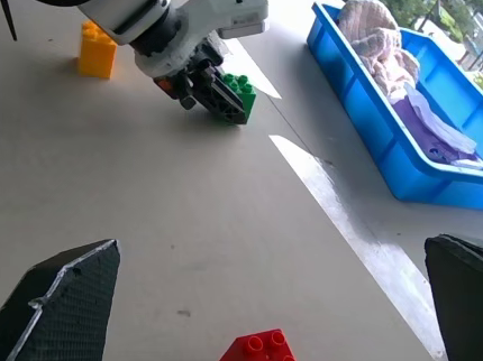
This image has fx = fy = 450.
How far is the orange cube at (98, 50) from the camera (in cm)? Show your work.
True size ≈ 3.0 cm
Opposite edges: (80, 48), (115, 52)
Apparent size = √((115 - 80)² + (52 - 48)²) = 35 px
Distance = focal length × true size / apparent size = 450 × 3.0 / 35 = 38.6 cm
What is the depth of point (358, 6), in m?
0.549
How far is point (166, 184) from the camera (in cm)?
35.4
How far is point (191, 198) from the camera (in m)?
0.352
